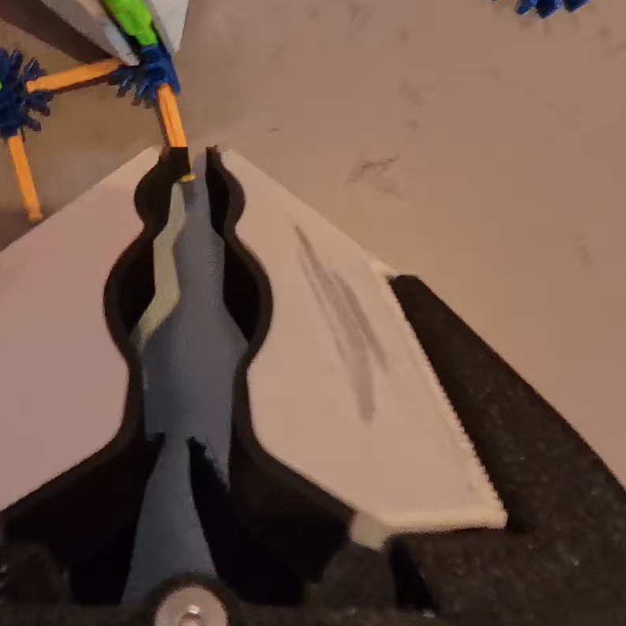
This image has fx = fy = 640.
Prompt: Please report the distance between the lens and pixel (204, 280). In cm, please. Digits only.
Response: 15.3

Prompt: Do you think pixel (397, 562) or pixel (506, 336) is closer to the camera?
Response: pixel (397, 562)

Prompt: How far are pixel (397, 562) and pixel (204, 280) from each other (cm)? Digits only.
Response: 9.7

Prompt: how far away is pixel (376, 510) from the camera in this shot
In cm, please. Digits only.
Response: 7.0

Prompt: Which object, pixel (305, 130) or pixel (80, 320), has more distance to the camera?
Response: pixel (305, 130)

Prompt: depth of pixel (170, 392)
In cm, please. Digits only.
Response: 15.1

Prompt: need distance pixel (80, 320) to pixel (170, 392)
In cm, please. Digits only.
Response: 7.0

